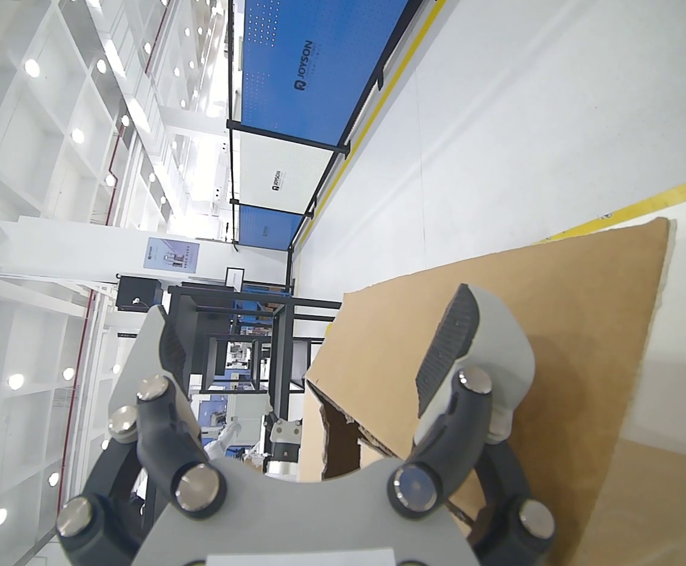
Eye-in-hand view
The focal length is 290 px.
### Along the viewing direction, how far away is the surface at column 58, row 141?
Depth: 3518 millimeters.

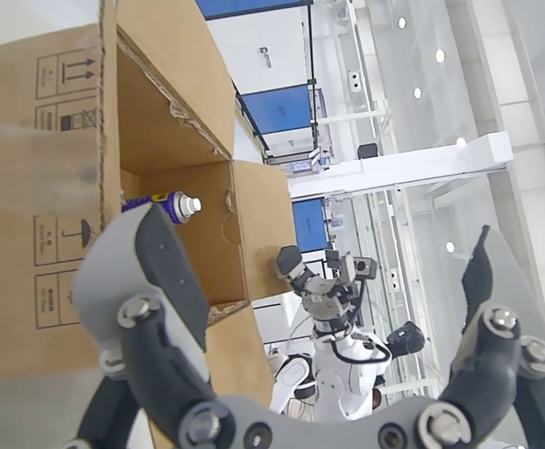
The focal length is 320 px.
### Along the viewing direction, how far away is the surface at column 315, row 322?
Depth: 519 millimeters.

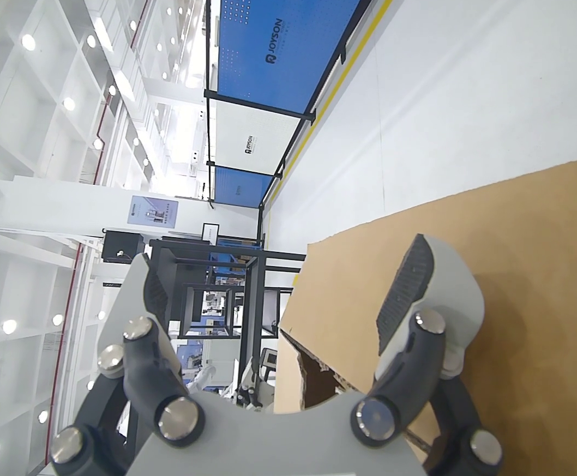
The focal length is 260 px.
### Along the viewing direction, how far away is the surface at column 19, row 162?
Depth: 3524 millimeters.

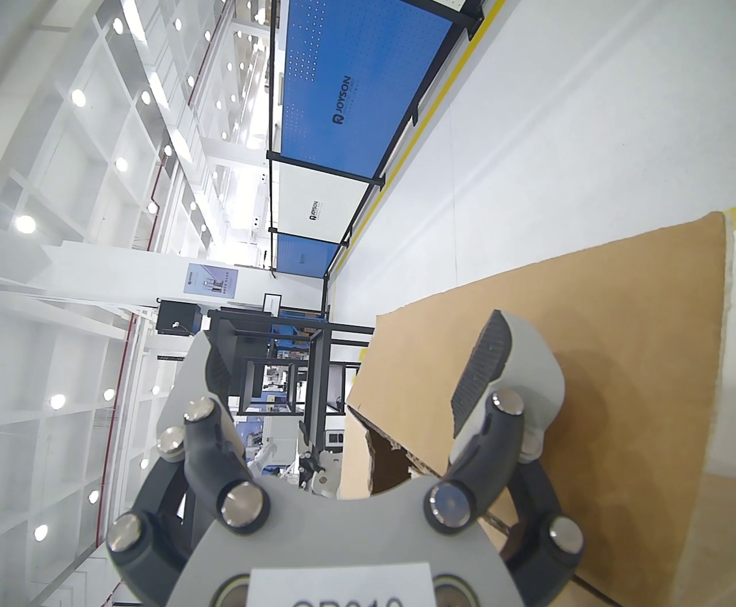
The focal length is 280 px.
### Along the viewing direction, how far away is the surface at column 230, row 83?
Depth: 5581 millimeters.

